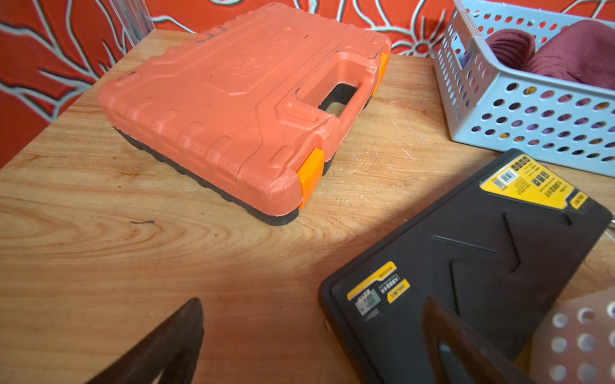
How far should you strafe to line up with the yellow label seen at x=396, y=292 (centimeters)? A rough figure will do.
right 5 centimeters
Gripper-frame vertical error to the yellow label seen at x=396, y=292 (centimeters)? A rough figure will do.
down 3 centimeters
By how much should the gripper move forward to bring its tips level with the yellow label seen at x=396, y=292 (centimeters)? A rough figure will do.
3 centimeters
